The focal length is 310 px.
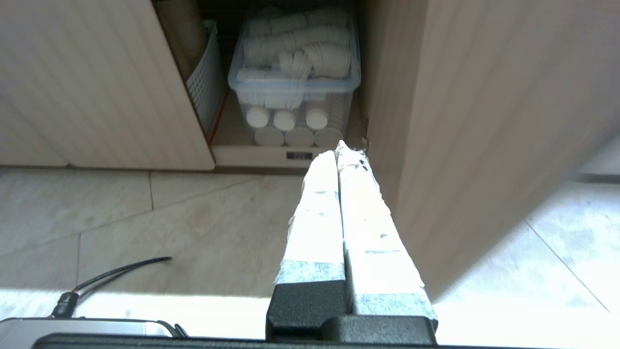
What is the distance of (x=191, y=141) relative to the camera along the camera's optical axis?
2.516 ft

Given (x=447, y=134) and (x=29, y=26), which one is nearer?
(x=447, y=134)

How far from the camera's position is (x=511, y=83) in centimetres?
23.5

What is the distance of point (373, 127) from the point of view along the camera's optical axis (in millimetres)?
672

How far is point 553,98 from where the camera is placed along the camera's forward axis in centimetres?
19.7

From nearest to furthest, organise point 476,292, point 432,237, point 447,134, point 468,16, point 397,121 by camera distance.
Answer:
1. point 468,16
2. point 447,134
3. point 432,237
4. point 397,121
5. point 476,292

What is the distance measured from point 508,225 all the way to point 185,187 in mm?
815

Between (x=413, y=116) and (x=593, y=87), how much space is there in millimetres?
260

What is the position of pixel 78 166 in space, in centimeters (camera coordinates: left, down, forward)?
(70.0, -2.9, 92.7)

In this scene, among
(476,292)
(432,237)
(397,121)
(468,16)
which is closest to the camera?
(468,16)

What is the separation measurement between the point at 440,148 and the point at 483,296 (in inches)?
19.83

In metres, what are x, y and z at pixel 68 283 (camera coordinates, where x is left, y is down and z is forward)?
(0.565, 0.248, 0.716)

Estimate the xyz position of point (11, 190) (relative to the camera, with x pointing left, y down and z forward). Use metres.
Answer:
(0.854, 0.040, 0.878)

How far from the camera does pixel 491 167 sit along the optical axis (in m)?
0.267

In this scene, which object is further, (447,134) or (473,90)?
(447,134)

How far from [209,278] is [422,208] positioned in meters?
0.527

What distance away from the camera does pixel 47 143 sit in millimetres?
791

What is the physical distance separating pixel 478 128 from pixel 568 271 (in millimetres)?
687

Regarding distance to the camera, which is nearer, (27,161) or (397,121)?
(397,121)

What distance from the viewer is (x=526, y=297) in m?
0.692

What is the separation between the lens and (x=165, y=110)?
27.18 inches

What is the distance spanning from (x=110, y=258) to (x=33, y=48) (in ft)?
1.557

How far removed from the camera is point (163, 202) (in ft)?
2.789
